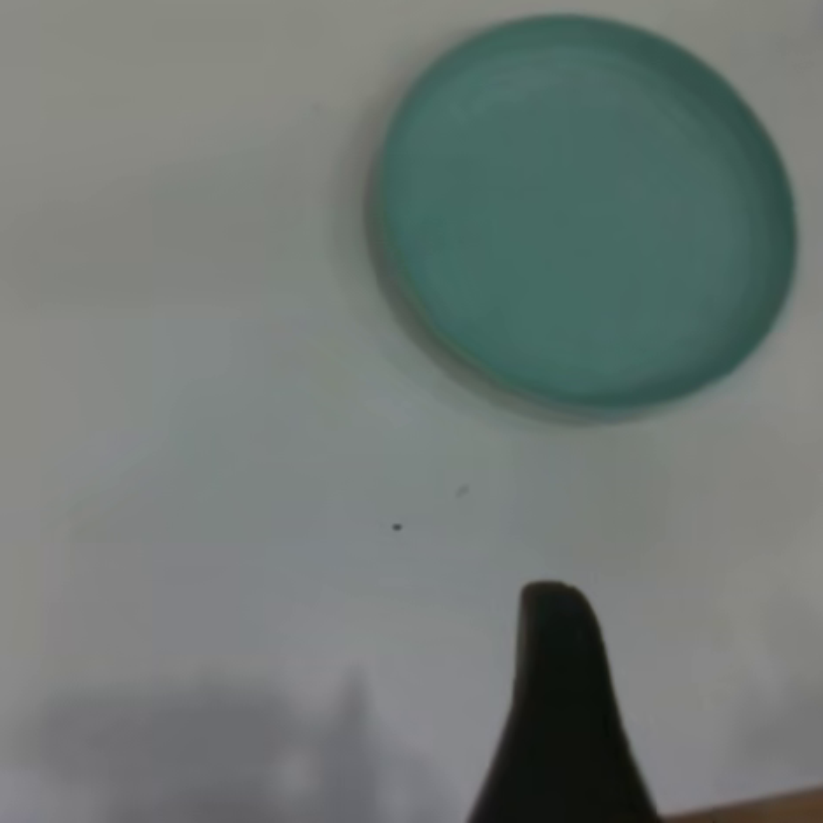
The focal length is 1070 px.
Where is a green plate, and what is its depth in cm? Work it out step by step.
Location: (583, 212)
Edge pixels: (401, 101), (770, 328)
Apparent size = sqrt((770 - 401)**2 + (328 - 101)**2) = 433 px
Real size ~ 20.3 cm
Depth = focal length * real size / apparent size = 1070 * 20.3 / 433 = 50.2 cm
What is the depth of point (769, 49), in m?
0.562
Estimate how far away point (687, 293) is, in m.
0.517
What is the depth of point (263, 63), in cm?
51.8
